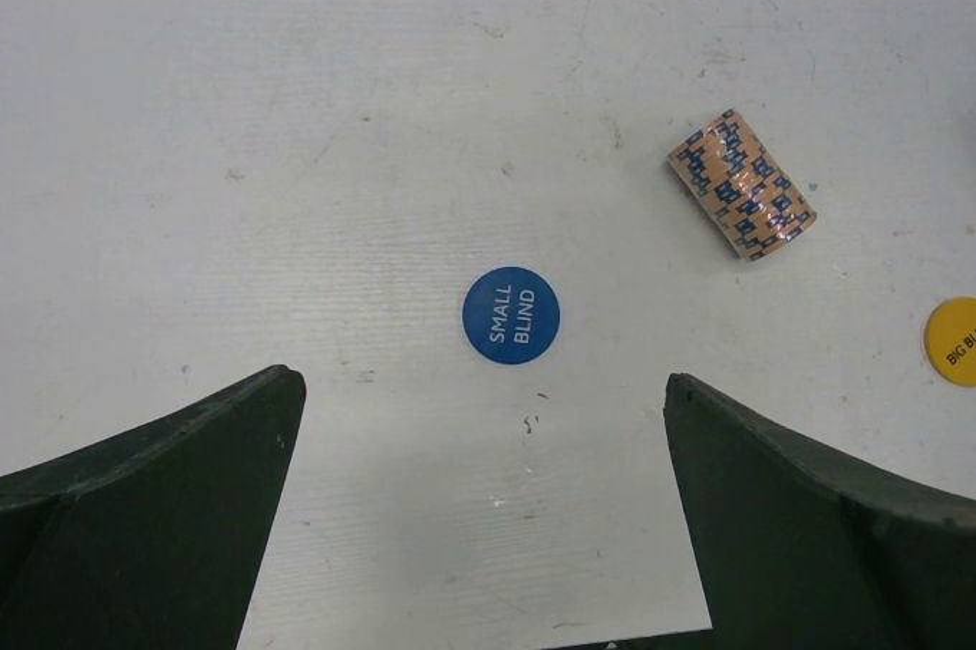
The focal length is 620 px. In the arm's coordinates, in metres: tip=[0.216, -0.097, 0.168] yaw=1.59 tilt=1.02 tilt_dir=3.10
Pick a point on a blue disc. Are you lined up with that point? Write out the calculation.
Blue disc: at (511, 309)
Spot straight below the gripper: (458, 389)
Offset right in the image: about 0.026 m
Offset up in the image: about 0.041 m
Image right, in the arm's axes = (cos(yaw), sin(yaw)) = (cos(1.59), sin(1.59)) = (-0.019, 1.000)
Image up, in the arm's axes = (-sin(yaw), cos(yaw)) = (-1.000, -0.019)
Move = offset right * image right + offset up * image up = 0.026 * (-0.019, 1.000) + 0.041 * (-1.000, -0.019) = (-0.041, 0.025) m
Goal = tip + move = (0.216, -0.097) + (-0.041, 0.025) = (0.175, -0.072) m
Length of the move = sqrt((-0.041)^2 + 0.025^2) = 0.048 m
Lined up (within 0.02 m)? 0.048 >= 0.02, so no
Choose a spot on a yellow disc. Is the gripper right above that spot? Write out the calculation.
Yellow disc: at (968, 337)
Spot straight below the gripper: (458, 389)
Offset right in the image: about 0.275 m
Offset up in the image: about 0.031 m
Image right, in the arm's axes = (cos(yaw), sin(yaw)) = (cos(1.59), sin(1.59)) = (-0.019, 1.000)
Image up, in the arm's axes = (-sin(yaw), cos(yaw)) = (-1.000, -0.019)
Move = offset right * image right + offset up * image up = 0.275 * (-0.019, 1.000) + 0.031 * (-1.000, -0.019) = (-0.036, 0.274) m
Goal = tip + move = (0.216, -0.097) + (-0.036, 0.274) = (0.180, 0.177) m
Length of the move = sqrt((-0.036)^2 + 0.274^2) = 0.276 m
Lined up (within 0.02 m)? 0.276 >= 0.02, so no
